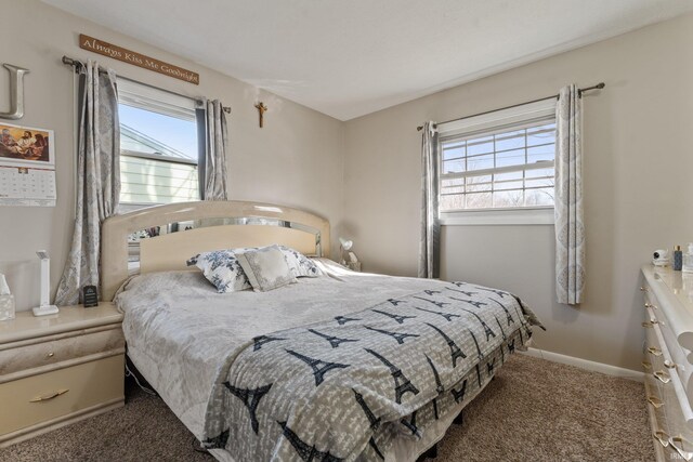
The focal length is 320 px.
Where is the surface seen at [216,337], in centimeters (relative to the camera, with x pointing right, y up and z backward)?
(-54, -44, -134)

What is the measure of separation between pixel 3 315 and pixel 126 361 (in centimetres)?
68

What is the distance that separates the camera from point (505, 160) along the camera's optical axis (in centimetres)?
300

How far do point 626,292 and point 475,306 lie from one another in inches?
55.6

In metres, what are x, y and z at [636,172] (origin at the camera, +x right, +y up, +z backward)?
(2.08, 0.42, -2.31)

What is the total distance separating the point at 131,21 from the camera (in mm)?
2230

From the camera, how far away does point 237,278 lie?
7.64ft

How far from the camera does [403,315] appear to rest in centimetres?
162

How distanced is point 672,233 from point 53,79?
167 inches

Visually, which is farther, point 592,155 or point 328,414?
point 592,155

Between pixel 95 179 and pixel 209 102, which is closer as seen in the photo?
pixel 95 179

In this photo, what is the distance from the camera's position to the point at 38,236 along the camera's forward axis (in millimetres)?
2043

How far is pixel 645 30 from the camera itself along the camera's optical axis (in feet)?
7.47

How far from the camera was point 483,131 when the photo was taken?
3.08m

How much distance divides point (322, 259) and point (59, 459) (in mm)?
2348

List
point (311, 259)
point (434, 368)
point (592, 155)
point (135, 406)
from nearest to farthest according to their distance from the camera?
point (434, 368) < point (135, 406) < point (592, 155) < point (311, 259)

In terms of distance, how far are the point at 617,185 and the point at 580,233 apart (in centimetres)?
43

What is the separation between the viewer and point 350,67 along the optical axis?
2.85 m

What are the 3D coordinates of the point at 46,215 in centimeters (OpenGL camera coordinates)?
(-192, 10, -207)

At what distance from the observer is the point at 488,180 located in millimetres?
3096

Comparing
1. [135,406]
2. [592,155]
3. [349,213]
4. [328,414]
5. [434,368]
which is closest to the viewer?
[328,414]

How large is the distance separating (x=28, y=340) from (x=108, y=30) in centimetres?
210
